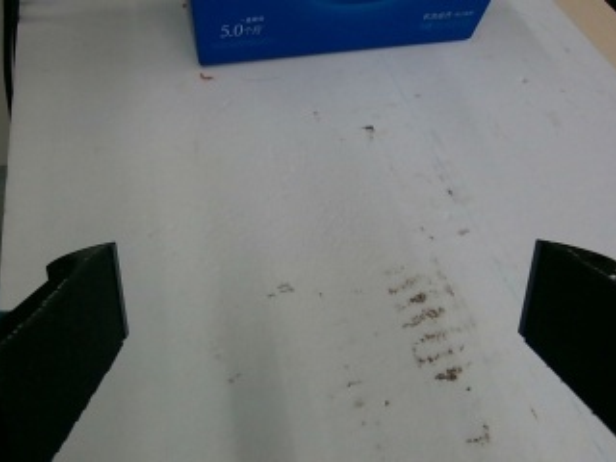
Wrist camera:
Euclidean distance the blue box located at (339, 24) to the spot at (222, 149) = 141 millimeters.
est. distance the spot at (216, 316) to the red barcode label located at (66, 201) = No red barcode label in this image.
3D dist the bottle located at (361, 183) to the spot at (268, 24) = No bottle in this image.
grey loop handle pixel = Not in the image.
